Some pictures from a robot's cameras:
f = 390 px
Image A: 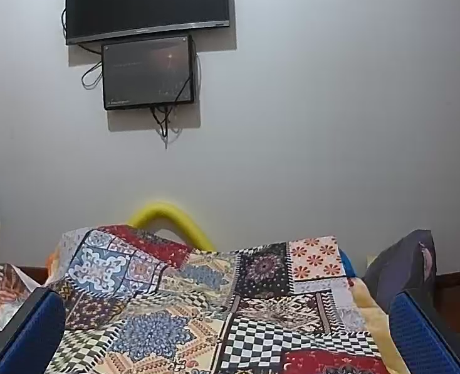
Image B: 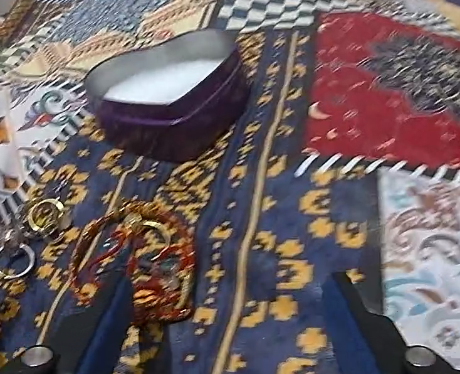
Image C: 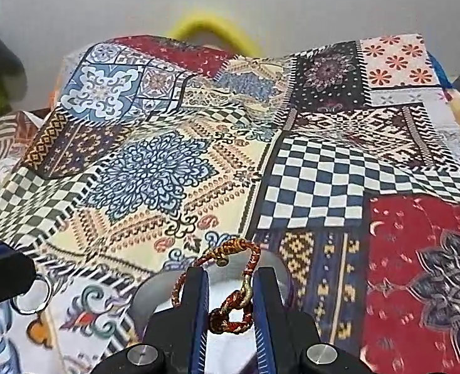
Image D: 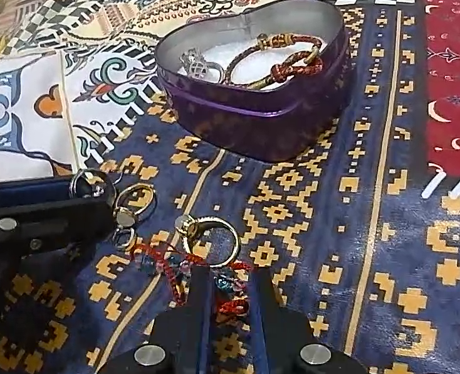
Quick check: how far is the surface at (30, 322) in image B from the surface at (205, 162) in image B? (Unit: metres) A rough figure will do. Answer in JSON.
{"answer_m": 0.1}
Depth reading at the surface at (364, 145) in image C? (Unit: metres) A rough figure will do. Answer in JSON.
{"answer_m": 0.5}
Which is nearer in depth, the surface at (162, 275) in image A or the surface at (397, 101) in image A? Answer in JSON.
{"answer": "surface at (162, 275) in image A"}
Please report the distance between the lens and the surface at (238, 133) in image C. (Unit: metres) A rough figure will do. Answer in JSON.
{"answer_m": 0.4}
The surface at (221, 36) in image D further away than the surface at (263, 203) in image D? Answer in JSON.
{"answer": true}
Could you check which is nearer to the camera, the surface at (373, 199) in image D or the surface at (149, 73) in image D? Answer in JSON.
{"answer": "surface at (373, 199) in image D"}
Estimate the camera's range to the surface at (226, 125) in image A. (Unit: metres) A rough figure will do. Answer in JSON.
{"answer_m": 1.6}
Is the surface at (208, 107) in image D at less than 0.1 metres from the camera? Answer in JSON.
{"answer": false}
